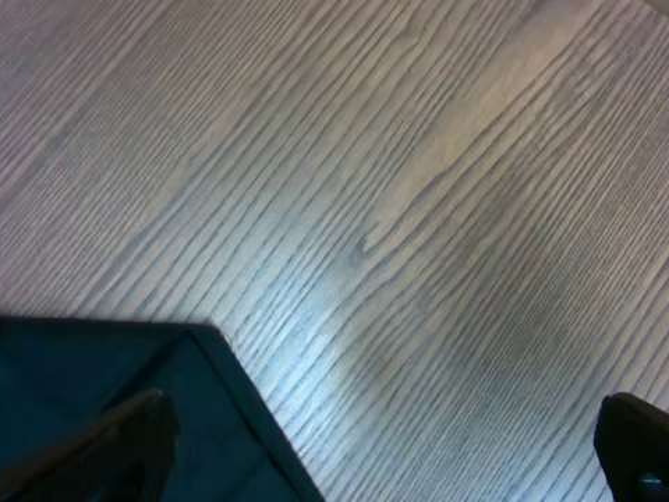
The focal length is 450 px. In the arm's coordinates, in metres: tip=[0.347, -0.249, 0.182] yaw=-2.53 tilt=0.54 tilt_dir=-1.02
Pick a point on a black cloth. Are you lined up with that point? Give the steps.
Black cloth: at (38, 371)
Where the gripper would land: (377, 338)
Error right in the image ~ -0.209 m
Error up in the image ~ -0.021 m
Image right, in the arm's axes = (cos(yaw), sin(yaw)) = (cos(-2.53), sin(-2.53)) = (-0.819, -0.574)
Image up, in the arm's axes = (-sin(yaw), cos(yaw)) = (0.574, -0.819)
Move = error right * image right + error up * image up = -0.209 * (-0.819, -0.574) + (-0.021) * (0.574, -0.819) = (0.159, 0.137) m
Goal = tip + move = (0.347, -0.249) + (0.159, 0.137) = (0.506, -0.112) m
Length of the move = sqrt(0.159**2 + 0.137**2) = 0.210 m
Lined up (within 0.02 m)? 0.210 >= 0.02, so no
